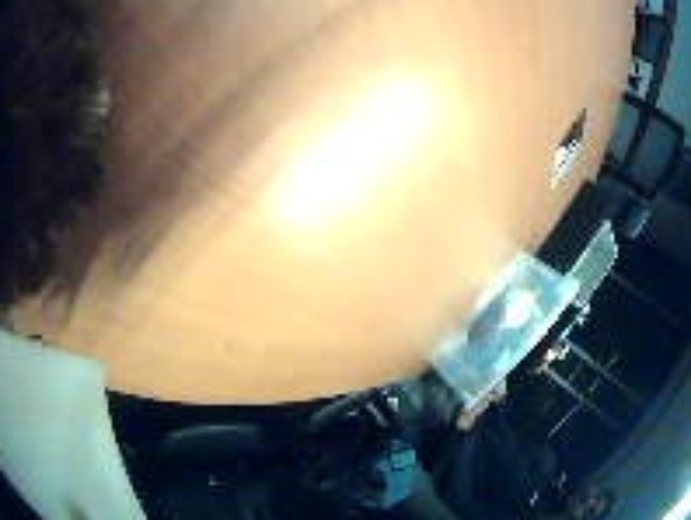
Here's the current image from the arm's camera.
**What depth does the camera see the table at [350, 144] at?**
14.8 centimeters

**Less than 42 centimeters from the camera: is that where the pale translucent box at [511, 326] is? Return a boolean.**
False

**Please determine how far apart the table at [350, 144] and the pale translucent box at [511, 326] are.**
67.1 centimeters

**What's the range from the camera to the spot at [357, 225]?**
20.2 centimeters

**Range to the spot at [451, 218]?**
28.0 centimeters

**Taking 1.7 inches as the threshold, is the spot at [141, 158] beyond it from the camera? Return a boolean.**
True

